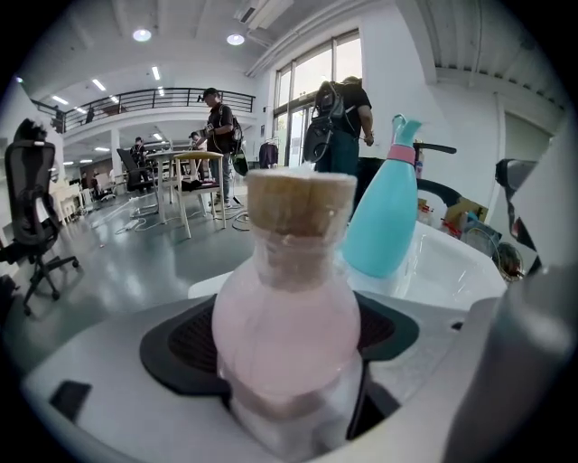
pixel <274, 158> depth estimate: 4478 millimeters
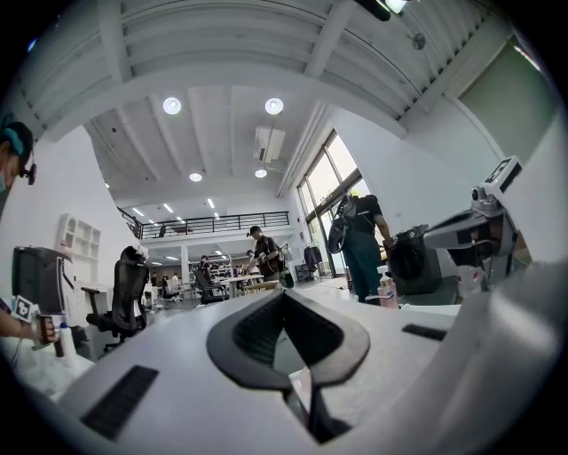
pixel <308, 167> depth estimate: 5523 millimeters
